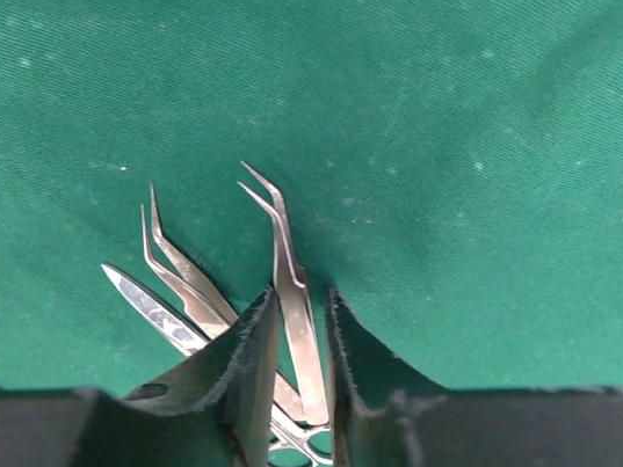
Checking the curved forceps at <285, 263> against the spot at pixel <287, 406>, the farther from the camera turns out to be the spot at pixel <287, 406>.
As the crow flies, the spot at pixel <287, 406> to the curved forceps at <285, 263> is 75 millimeters.
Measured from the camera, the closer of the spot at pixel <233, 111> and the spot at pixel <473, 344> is the spot at pixel <233, 111>.
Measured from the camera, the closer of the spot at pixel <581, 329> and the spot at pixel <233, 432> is the spot at pixel <233, 432>.
